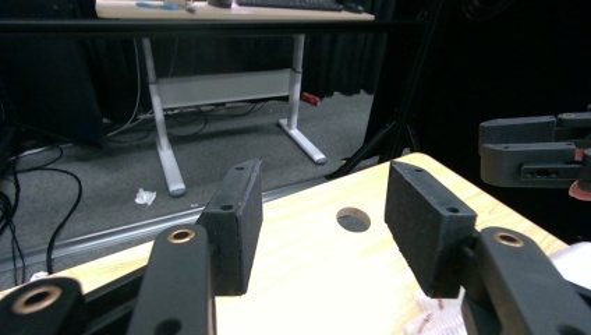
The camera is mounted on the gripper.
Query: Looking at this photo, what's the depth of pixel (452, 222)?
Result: Approximately 7.1 cm.
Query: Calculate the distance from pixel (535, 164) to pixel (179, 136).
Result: ~177.8 cm
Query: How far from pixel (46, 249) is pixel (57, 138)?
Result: About 62.6 cm, straight-line.
